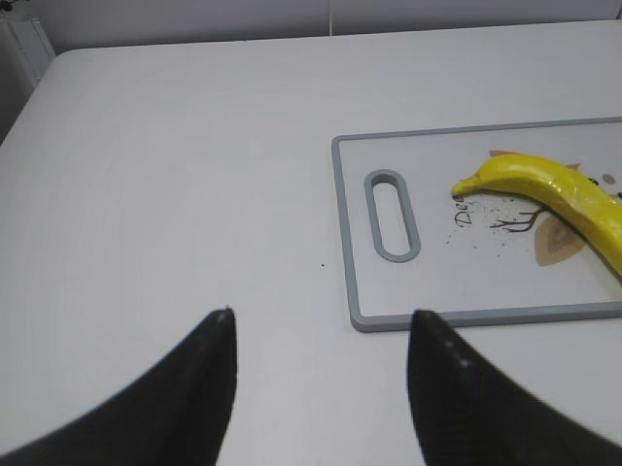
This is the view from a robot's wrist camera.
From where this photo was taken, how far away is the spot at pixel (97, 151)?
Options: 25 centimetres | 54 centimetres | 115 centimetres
54 centimetres
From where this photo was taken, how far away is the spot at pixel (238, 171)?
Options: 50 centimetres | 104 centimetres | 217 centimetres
50 centimetres
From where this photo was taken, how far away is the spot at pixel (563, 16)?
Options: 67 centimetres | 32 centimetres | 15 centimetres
67 centimetres
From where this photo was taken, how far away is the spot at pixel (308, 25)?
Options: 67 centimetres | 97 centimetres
67 centimetres
